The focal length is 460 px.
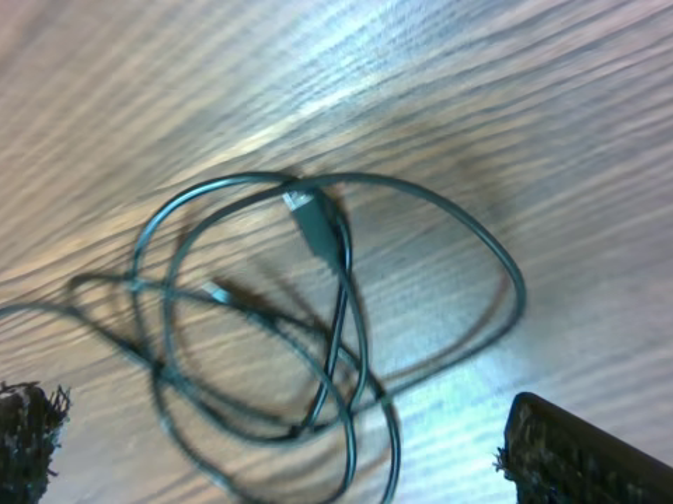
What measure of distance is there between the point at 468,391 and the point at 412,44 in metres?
0.167

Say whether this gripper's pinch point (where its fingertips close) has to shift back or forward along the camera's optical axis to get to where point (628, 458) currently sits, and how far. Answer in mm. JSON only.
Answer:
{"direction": "back", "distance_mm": 22}

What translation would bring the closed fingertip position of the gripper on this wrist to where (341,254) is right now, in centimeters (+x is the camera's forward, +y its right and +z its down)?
(12.5, 1.2, -3.3)

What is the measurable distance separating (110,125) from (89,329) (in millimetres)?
122

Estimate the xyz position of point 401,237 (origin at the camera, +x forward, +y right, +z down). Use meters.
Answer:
(0.217, 0.030, -0.007)

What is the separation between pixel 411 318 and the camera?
229 mm

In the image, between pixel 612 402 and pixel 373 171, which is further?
pixel 612 402

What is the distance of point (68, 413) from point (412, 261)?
24.2 centimetres

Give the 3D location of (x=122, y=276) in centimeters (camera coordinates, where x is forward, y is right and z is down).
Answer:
(24.2, -11.9, 1.4)

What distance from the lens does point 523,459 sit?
95mm

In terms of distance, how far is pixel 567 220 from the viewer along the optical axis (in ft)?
0.677

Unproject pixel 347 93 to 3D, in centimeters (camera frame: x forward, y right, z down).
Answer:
(20.0, 0.4, -7.0)

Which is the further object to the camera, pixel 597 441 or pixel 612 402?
pixel 612 402

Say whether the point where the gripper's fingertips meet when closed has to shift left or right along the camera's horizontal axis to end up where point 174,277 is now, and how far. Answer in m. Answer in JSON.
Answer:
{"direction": "left", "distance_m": 0.077}

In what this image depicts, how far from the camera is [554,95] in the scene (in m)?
0.192

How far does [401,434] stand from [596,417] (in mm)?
94

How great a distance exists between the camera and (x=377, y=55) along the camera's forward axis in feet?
0.635

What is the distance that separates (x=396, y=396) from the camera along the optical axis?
24.5 centimetres

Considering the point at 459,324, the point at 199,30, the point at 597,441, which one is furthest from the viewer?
the point at 459,324

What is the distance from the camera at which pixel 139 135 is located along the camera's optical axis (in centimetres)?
21.6

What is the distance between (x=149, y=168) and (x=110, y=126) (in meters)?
0.028

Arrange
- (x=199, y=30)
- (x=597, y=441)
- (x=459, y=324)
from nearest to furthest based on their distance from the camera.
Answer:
(x=597, y=441)
(x=199, y=30)
(x=459, y=324)

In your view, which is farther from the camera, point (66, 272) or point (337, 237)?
point (66, 272)

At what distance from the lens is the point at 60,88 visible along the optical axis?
0.700ft

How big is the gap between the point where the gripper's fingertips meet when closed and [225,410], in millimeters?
186

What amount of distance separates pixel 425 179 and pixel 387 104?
37 millimetres

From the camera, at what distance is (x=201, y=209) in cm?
22.5
